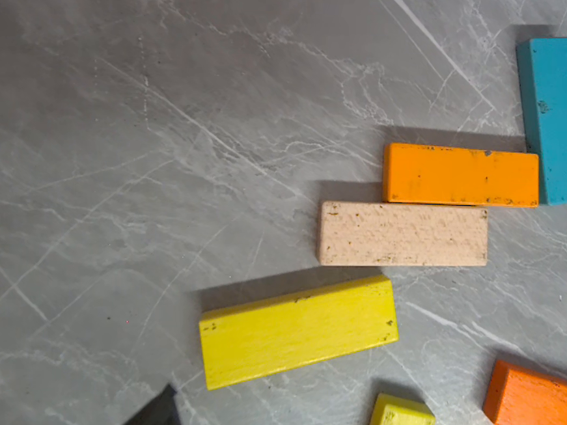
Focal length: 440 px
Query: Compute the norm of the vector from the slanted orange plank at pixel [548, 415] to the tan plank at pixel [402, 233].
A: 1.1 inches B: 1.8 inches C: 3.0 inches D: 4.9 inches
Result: D: 4.9 inches
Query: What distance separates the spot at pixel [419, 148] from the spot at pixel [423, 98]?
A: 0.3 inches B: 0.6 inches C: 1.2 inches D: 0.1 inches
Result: C: 1.2 inches
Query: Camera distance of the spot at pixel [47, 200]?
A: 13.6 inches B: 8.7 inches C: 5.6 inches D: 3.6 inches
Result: B: 8.7 inches
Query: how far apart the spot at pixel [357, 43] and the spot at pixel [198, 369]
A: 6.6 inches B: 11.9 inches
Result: A: 6.6 inches
